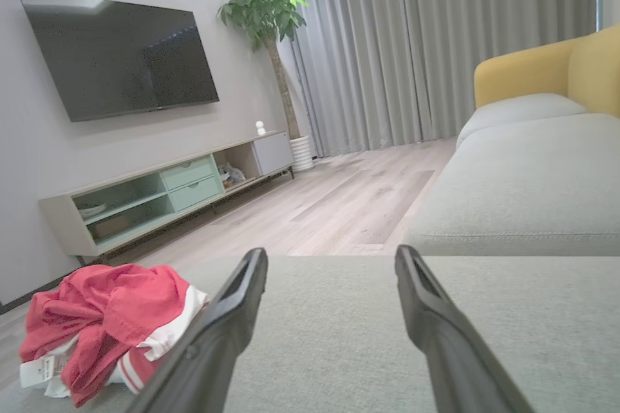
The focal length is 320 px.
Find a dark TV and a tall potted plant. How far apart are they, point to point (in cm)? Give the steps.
Dark TV: at (122, 49), depth ≈ 206.2 cm
Tall potted plant: at (262, 11), depth ≈ 289.1 cm
Difference in the image plane ≈ 111.8 cm
Depth difference = 289.1 - 206.2 = 82.9 cm
Total distance = √(difference in the image plane² + depth difference²) = √(111.8² + 82.9²) = 139.2 cm
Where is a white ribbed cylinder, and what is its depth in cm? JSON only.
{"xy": [302, 153], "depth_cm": 340.3}
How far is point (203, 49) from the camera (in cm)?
262.4
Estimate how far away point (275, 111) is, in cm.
349.7
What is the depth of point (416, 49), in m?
3.188
